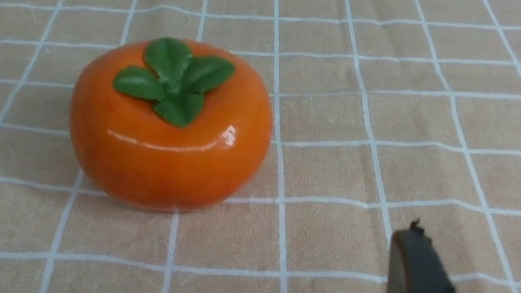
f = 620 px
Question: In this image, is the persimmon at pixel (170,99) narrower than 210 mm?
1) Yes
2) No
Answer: 1

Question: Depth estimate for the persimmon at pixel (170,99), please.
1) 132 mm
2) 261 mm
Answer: 2

